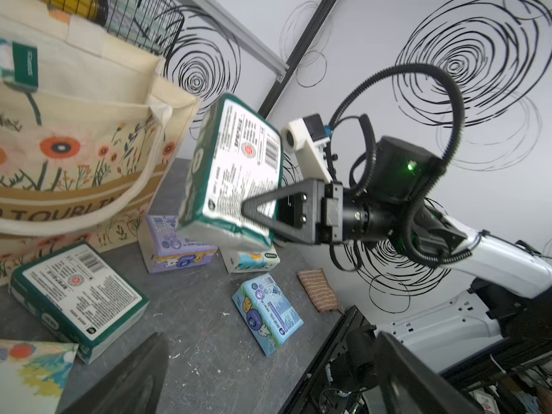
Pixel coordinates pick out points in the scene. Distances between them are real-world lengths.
How far off is the spot at pixel (x=429, y=17) from the spot at pixel (x=63, y=210)?
92.0 centimeters

Which of these two is further from the camera: the spot at pixel (x=347, y=33), the spot at pixel (x=63, y=210)?
The spot at pixel (x=347, y=33)

How far is the spot at pixel (x=423, y=293) from where the picture was taken?
69.7 centimeters

Tell me by how much the spot at pixel (x=241, y=97) is farther from the camera than the spot at pixel (x=155, y=218).
38.2 centimeters

Now determine: the spot at pixel (x=94, y=195) or the spot at pixel (x=429, y=17), which is farther from the camera?
The spot at pixel (x=429, y=17)

Based on this photo, what's the distance between the spot at pixel (x=241, y=97) and the spot at pixel (x=94, y=195)?
66.9 centimeters

Kindly provide the distance between the spot at pixel (x=155, y=218) and the spot at pixel (x=347, y=33).
79.6 centimeters

